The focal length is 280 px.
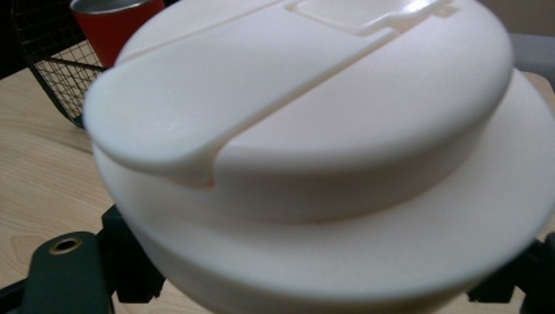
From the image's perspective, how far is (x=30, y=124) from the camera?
401 millimetres

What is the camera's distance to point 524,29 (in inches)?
50.05

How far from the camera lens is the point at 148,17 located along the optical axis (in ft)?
0.866

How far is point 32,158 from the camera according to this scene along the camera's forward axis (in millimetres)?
347

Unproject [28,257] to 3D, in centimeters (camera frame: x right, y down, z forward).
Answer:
(-21.9, 8.8, 24.9)

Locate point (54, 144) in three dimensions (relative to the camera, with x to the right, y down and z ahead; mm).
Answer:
(-288, -17, 365)

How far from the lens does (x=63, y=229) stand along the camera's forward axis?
267mm

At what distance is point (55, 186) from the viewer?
1.021ft

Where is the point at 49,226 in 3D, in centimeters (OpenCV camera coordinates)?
(-21.9, 6.7, 27.1)

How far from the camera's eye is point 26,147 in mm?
365

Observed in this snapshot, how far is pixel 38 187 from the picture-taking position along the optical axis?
31.1 centimetres

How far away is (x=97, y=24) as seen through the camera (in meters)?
0.252

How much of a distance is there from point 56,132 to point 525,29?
1.759m

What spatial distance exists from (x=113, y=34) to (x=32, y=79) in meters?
0.378
